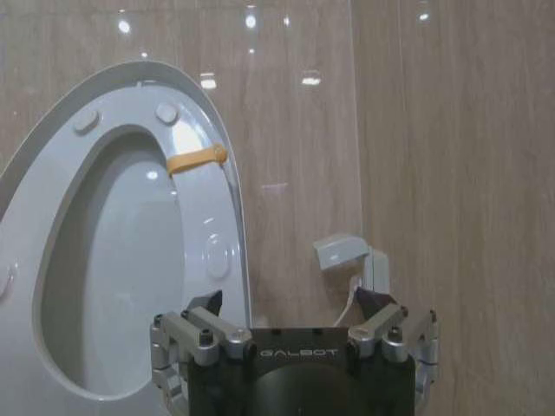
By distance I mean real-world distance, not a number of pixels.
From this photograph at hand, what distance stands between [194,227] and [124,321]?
0.17m

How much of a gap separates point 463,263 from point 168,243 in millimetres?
453

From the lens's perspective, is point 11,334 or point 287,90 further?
point 287,90

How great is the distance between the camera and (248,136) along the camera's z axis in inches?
29.72

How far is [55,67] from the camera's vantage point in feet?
2.38

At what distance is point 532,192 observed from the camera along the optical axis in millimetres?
290

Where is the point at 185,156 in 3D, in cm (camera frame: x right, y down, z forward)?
(-14.9, -6.6, 43.9)

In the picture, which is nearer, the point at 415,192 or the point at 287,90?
the point at 415,192

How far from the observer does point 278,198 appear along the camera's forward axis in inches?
29.40

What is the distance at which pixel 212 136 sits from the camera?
0.46 m

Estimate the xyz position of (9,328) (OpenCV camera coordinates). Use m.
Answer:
(-0.354, 0.114, 0.364)

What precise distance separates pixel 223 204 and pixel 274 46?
49.5cm

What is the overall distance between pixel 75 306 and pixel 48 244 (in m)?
0.08

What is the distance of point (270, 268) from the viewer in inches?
29.00

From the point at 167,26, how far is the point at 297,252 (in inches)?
22.67

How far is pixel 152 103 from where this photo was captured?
0.47m

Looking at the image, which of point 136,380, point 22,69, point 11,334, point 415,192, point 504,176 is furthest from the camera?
point 22,69

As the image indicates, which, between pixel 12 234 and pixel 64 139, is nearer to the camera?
pixel 12 234

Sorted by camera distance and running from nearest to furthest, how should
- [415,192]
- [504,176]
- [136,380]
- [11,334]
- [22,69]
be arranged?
[504,176], [11,334], [136,380], [415,192], [22,69]

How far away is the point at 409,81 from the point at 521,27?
228 millimetres

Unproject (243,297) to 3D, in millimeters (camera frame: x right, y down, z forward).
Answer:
(-48, 84, 369)

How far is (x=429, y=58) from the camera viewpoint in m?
0.46

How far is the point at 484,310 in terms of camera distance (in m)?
0.36
